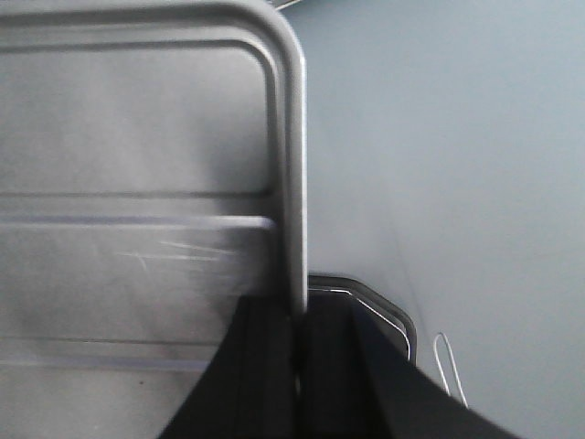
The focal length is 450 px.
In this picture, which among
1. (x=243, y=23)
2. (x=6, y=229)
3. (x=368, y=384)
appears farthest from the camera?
(x=6, y=229)

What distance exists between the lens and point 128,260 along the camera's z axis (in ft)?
0.43

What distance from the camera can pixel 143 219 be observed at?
0.415ft

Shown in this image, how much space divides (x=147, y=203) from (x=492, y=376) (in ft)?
3.16

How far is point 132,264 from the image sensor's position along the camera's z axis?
0.13 meters

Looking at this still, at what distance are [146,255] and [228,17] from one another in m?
0.07

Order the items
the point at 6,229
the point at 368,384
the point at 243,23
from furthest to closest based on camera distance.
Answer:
the point at 6,229, the point at 243,23, the point at 368,384

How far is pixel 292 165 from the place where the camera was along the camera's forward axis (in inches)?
4.21

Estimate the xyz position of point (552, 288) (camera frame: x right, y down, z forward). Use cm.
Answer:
(51.4, 16.8, 90.2)

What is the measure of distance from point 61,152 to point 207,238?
44mm

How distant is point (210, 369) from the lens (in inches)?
3.14

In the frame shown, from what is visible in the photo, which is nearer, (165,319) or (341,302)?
(341,302)

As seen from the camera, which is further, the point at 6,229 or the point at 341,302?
the point at 6,229

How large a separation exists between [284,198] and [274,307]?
0.090 feet

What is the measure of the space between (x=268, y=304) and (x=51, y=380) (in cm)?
9.2

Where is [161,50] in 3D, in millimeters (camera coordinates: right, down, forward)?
(-31, -36, 107)

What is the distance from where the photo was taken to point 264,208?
0.12 meters

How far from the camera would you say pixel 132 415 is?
5.87 inches

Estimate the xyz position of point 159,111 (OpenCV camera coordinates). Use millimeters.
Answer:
(-34, -23, 113)

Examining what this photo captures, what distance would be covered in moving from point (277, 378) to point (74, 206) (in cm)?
8.3

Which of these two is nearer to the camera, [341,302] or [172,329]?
[341,302]

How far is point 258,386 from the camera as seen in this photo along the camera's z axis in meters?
0.07

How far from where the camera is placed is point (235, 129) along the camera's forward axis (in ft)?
0.36
